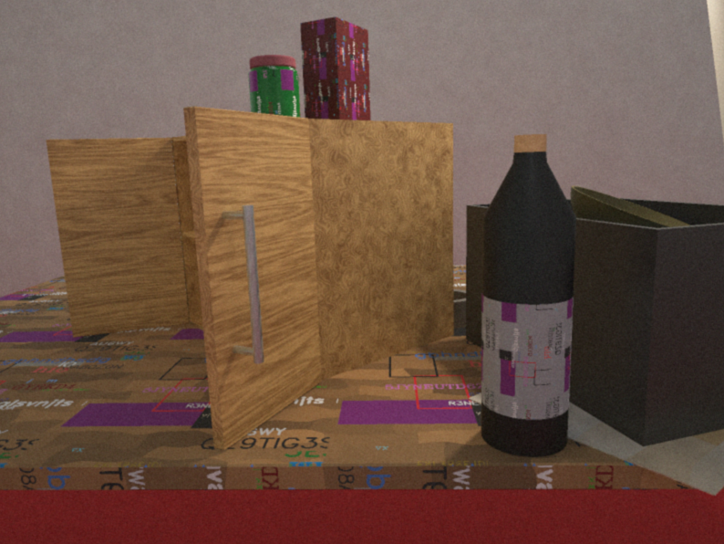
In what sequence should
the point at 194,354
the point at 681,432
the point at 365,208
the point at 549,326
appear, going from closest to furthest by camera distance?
the point at 549,326 → the point at 681,432 → the point at 365,208 → the point at 194,354

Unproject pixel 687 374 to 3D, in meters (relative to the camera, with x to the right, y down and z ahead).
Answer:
(0.330, 0.104, 0.563)

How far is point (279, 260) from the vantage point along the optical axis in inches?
25.59

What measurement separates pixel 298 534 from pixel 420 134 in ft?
4.812

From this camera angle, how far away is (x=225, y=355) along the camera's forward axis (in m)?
0.573

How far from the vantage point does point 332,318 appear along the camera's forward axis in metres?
0.766

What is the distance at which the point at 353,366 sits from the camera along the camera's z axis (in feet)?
2.634

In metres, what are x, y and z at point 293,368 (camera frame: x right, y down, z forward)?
(-0.086, 0.119, 0.689)

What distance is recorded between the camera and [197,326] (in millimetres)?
1039

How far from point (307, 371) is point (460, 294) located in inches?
16.73

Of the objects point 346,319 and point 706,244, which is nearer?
point 706,244

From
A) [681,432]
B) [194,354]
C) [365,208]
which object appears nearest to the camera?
[681,432]

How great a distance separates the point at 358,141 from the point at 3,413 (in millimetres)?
571

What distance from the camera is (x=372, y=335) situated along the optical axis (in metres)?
0.820

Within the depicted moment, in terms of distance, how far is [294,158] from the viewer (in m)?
0.665

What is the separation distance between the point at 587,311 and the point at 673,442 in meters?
0.155

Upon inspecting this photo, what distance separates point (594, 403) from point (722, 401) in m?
0.124

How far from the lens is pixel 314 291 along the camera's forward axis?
0.724 meters

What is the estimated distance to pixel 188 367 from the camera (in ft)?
2.736

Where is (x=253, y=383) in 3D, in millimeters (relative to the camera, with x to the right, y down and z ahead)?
(-121, 124, 617)

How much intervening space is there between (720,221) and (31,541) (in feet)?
6.940
